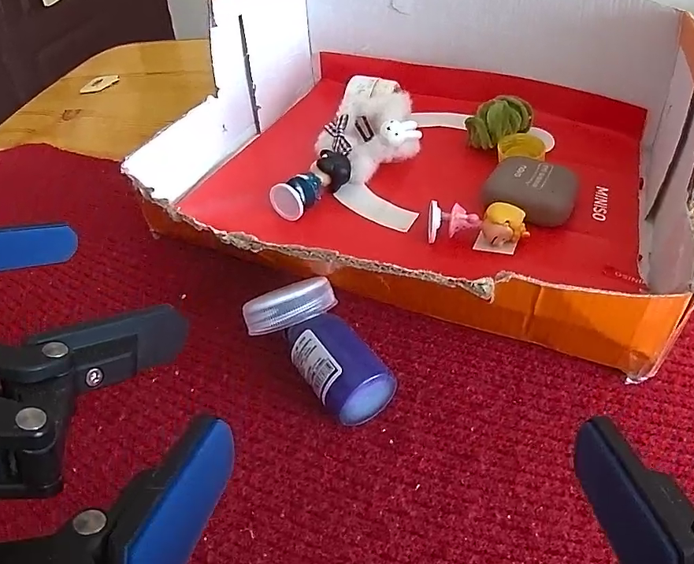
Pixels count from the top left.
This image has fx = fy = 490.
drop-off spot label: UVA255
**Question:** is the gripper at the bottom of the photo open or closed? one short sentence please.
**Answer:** the gripper is open.

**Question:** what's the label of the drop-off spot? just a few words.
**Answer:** it's UVA255

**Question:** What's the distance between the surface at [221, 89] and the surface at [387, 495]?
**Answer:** 262 millimeters.

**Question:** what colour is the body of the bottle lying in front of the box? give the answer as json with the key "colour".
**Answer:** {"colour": "purple"}

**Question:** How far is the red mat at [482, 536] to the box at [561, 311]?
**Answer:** 85 millimeters.

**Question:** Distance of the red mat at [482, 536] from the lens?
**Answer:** 148 millimeters.

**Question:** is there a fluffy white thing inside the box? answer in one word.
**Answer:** yes

